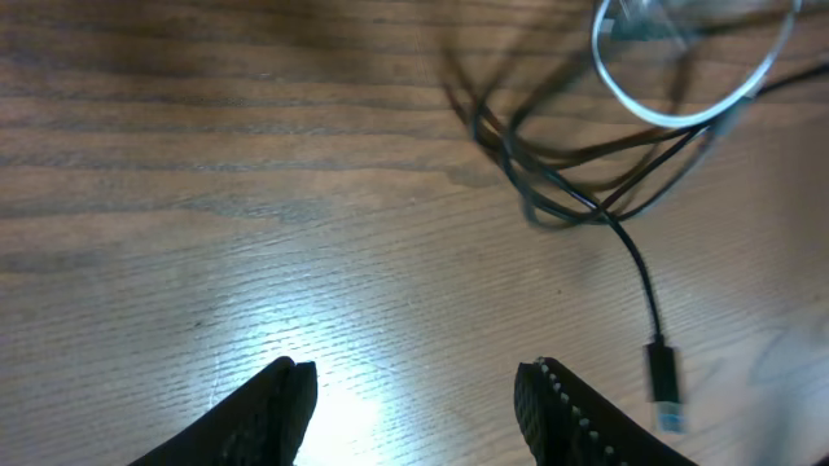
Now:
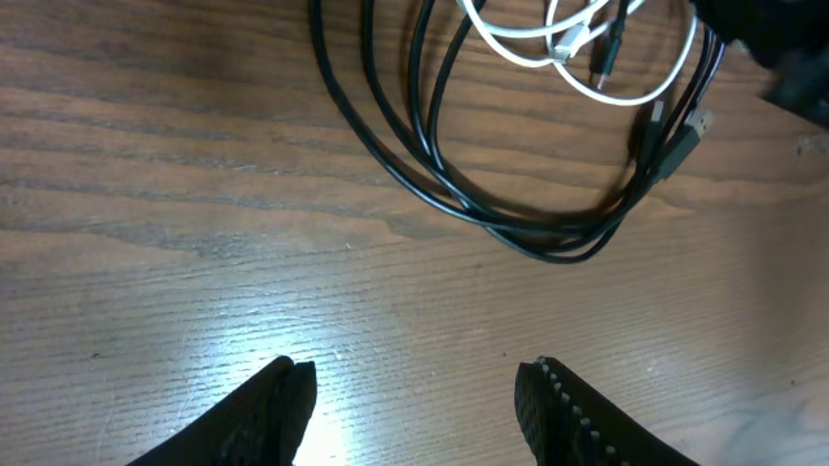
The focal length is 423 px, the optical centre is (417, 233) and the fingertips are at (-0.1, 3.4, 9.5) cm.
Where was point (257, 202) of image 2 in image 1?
[328, 165]
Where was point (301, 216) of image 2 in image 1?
[369, 175]
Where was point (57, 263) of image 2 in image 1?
[155, 240]
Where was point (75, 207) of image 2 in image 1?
[165, 185]
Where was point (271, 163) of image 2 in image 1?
[338, 125]
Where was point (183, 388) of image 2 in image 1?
[277, 349]
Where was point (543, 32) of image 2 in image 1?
out of view
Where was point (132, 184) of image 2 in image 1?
[214, 158]
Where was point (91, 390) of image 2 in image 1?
[198, 357]
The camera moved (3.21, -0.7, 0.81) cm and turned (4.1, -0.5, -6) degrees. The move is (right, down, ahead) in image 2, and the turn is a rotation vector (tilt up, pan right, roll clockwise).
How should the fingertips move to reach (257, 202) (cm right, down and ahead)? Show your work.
In image 1: (328, 165)
Lens distortion: small
Without the rotation = (328, 165) rotated by (-4.1, 0.5, 6) degrees = (339, 187)
Parallax in x = 339 - 257 = 82 px
Pixels from centre = 339 - 417 = -78 px
Depth = (focal length · move right - pixels from centre · move ahead) / parallax = (423 · 3.21 - (-78) · 0.81) / 82 = (1357.83 - (-63.18)) / 82 = 1421.01 / 82 = 17.3 cm
Right of the camera = (x - centre x) · depth / focal length = (257 - 417) · 17.3 / 423 = -6.5 cm
Down from the camera = (y - centre y) · depth / focal length = (202 - 233) · 17.3 / 423 = -1.3 cm
From the fingertips = (right, down, depth) - fingertips = (-6.5, -1.3, 17.3) - (-0.1, 3.4, 9.5) = (-6.4, -4.7, 7.8) cm
Between the fingers? no
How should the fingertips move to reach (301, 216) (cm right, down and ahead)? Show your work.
In image 1: (369, 175)
Lens distortion: small
Without the rotation = (369, 175) rotated by (-4.1, 0.5, 6) degrees = (378, 201)
Parallax in x = 378 - 301 = 77 px
Pixels from centre = 378 - 417 = -39 px
Depth = (focal length · move right - pixels from centre · move ahead) / parallax = (423 · 3.21 - (-39) · 0.81) / 77 = (1357.83 - (-31.59)) / 77 = 1389.42 / 77 = 18.0 cm
Right of the camera = (x - centre x) · depth / focal length = (301 - 417) · 18.0 / 423 = -4.9 cm
Down from the camera = (y - centre y) · depth / focal length = (216 - 233) · 18.0 / 423 = -0.7 cm
From the fingertips = (right, down, depth) - fingertips = (-4.9, -0.7, 18.0) - (-0.1, 3.4, 9.5) = (-4.8, -4.1, 8.5) cm
Between the fingers? no
